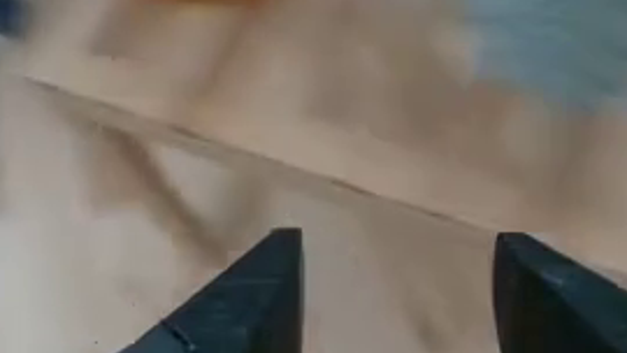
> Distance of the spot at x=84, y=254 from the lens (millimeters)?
The depth at the spot at x=84, y=254 is 424 mm.
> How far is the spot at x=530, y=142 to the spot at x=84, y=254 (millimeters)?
The distance of the spot at x=530, y=142 from the spot at x=84, y=254 is about 291 mm.
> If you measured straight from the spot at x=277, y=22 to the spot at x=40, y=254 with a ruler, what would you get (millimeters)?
Straight-line distance, the spot at x=277, y=22 to the spot at x=40, y=254: 250 mm.
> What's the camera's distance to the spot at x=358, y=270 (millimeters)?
The spot at x=358, y=270 appears at a camera distance of 346 mm.
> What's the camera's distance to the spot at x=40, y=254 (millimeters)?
The picture puts the spot at x=40, y=254 at a depth of 430 mm.
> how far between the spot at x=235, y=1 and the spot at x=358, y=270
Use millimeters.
The straight-line distance between the spot at x=235, y=1 and the spot at x=358, y=270 is 147 mm.
